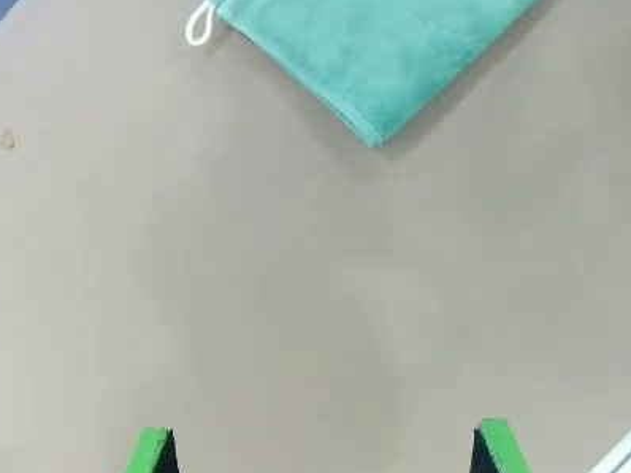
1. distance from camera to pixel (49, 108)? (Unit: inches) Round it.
About 17 inches
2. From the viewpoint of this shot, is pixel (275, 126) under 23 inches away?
Yes
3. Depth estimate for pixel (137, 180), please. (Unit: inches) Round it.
About 16 inches
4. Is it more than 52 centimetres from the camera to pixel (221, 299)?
No
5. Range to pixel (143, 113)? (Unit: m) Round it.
About 0.41 metres
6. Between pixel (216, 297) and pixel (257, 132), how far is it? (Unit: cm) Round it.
About 12 centimetres
